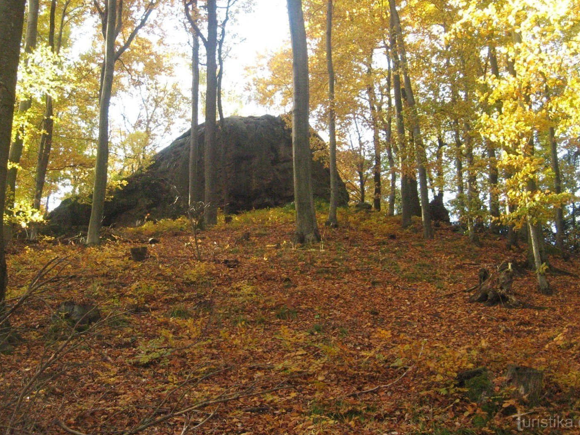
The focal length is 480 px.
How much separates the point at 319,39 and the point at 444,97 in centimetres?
630

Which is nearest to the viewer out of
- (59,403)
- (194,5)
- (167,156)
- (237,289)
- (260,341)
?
(59,403)

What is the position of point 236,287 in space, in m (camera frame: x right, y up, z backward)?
(-0.87, -1.11, -7.77)

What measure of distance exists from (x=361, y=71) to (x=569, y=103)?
11.6 meters

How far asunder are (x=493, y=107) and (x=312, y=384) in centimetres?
1205

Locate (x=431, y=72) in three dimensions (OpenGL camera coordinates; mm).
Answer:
(4218, 4353, -14502)

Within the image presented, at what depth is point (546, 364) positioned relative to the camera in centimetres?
511

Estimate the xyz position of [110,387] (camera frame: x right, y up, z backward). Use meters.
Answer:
(-1.61, -1.51, -4.33)

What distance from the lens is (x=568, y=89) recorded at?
7.98 meters

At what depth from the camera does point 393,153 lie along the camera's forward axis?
17639mm

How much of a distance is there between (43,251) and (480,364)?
9.04m

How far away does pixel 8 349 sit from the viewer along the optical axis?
4707 millimetres

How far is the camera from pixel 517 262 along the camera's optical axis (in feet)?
38.8

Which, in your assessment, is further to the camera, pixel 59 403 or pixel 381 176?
pixel 381 176

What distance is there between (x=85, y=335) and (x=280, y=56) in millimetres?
18818

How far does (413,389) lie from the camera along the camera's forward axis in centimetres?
457

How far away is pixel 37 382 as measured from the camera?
271 centimetres

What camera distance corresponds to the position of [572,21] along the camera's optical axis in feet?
27.9

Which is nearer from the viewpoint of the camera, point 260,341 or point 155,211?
point 260,341

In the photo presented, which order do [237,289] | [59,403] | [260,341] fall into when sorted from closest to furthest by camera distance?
[59,403] → [260,341] → [237,289]

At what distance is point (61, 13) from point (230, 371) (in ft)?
59.5

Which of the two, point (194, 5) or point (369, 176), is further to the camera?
point (369, 176)

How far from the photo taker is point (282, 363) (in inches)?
198
